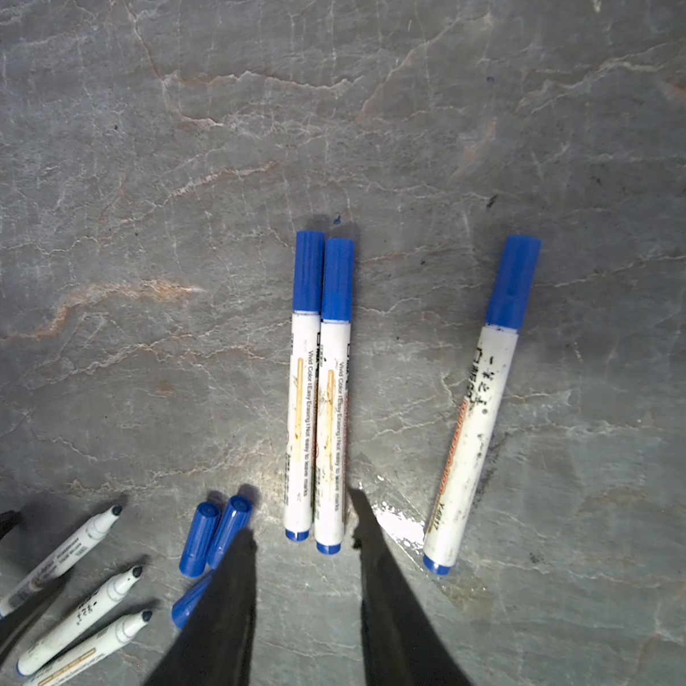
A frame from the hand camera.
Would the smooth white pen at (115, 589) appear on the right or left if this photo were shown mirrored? Right
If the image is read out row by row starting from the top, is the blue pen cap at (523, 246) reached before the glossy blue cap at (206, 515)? Yes
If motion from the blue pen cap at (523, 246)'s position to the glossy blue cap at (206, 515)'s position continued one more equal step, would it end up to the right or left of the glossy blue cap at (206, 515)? Left
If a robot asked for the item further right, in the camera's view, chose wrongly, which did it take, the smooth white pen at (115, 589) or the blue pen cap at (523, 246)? The smooth white pen
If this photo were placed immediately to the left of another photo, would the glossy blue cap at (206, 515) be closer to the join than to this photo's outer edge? No
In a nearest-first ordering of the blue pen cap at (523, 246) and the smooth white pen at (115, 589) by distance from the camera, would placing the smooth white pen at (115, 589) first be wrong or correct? Wrong
